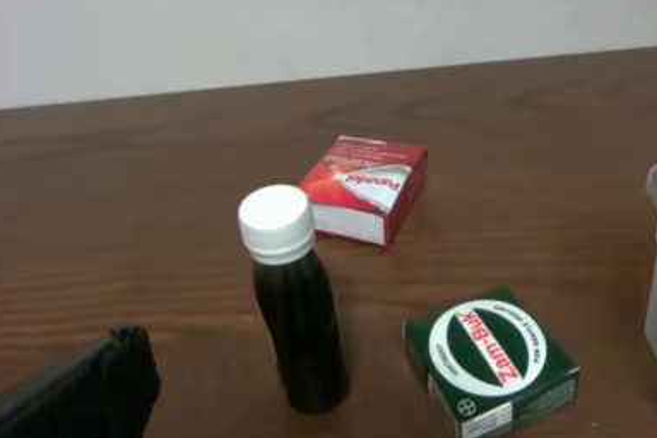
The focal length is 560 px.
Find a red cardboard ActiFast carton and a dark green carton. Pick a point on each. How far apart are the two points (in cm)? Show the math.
Red cardboard ActiFast carton: pixel (363, 182), depth ≈ 37.5 cm
Dark green carton: pixel (497, 373), depth ≈ 25.0 cm
Gap in the image plane ≈ 10.6 cm
Depth gap = 37.5 - 25.0 = 12.5 cm
Straight-line distance = √(gap in the image plane² + depth gap²) = √(10.6² + 12.5²) = 16.4 cm
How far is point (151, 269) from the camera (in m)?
0.366
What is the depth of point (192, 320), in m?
0.325
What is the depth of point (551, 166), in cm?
43.9
